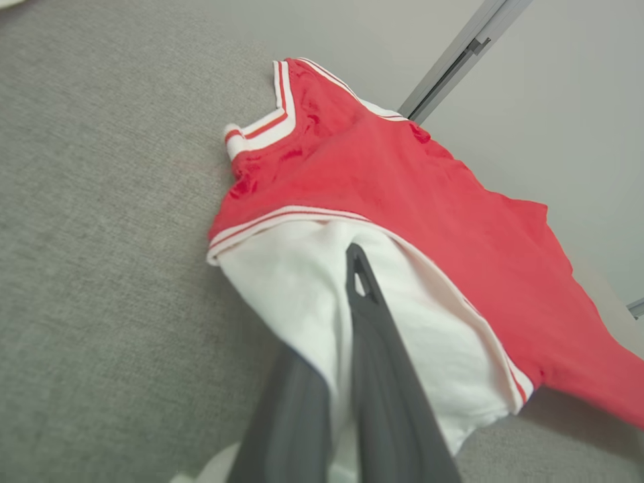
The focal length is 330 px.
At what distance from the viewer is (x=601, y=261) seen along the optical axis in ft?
3.105

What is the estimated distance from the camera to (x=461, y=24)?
1.854 ft

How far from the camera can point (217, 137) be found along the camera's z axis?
0.647ft

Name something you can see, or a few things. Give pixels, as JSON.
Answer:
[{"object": "white sleeve", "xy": [296, 288]}]

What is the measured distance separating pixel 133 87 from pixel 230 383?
0.167 meters

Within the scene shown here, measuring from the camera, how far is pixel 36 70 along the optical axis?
0.161m

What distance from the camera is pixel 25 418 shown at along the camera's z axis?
0.098 m

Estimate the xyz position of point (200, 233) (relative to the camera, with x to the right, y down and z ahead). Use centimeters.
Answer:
(-5.5, -0.4, 15.6)

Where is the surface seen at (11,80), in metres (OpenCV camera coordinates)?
(-0.141, -0.074, 0.151)

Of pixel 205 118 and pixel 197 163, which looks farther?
pixel 205 118

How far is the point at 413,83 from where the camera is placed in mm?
649

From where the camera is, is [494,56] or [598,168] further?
[598,168]

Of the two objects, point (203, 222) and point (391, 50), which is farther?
point (391, 50)

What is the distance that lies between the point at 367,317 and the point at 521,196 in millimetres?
896

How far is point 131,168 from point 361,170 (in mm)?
137

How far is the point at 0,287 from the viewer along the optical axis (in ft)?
0.362

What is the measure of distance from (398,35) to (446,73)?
12.7 cm

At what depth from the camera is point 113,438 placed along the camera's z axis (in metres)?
0.105
